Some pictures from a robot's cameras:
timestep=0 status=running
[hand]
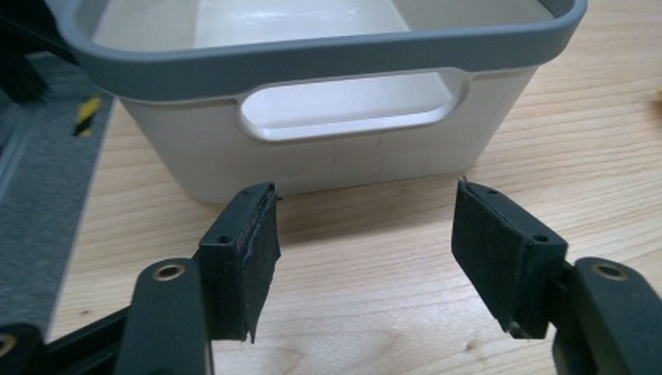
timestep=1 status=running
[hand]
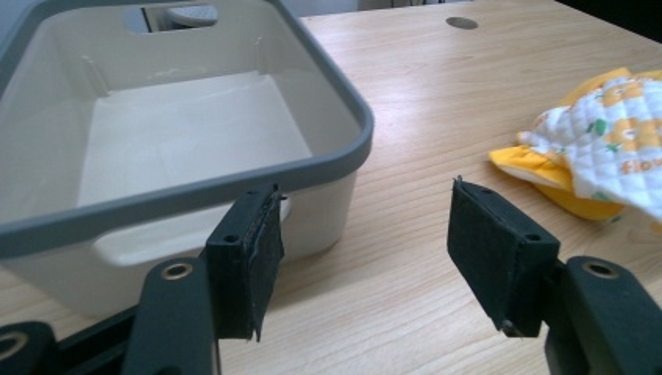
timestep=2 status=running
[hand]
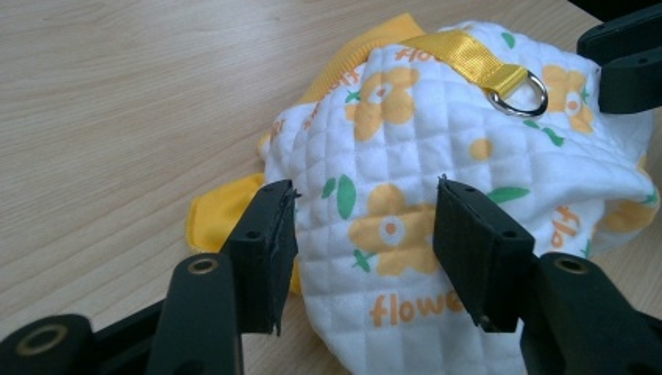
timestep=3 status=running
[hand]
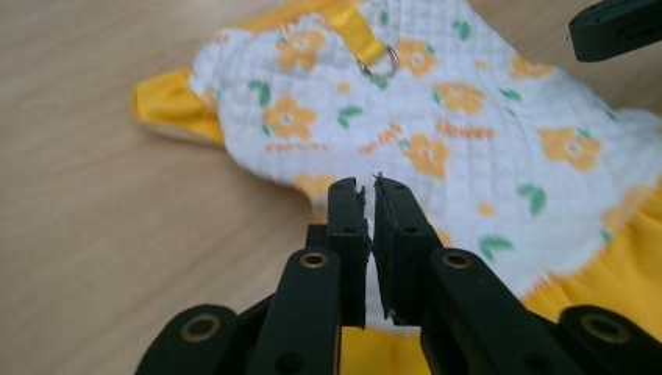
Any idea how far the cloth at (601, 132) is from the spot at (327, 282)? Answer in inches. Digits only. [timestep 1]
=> 8.2
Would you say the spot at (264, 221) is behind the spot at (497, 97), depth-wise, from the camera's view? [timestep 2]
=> no
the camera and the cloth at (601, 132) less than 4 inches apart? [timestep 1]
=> no
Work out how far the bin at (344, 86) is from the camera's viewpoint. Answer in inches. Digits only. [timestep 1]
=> 7.9
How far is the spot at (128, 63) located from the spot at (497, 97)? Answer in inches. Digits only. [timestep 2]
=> 8.1
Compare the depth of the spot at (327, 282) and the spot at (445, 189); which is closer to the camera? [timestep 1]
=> spot at (327, 282)
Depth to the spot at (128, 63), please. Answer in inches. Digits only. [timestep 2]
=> 8.1
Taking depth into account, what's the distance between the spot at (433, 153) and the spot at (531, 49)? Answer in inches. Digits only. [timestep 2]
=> 2.7
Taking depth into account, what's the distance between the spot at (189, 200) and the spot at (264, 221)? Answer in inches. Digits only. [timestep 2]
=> 4.1
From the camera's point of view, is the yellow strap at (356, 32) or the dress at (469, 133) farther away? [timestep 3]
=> yellow strap
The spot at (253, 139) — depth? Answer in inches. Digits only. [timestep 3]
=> 6.9
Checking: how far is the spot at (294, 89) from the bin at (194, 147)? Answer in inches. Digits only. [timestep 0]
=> 4.7
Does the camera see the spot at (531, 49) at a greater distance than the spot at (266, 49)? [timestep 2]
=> no
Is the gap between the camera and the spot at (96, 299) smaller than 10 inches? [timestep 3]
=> yes
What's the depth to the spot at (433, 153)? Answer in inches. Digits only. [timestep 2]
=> 4.3
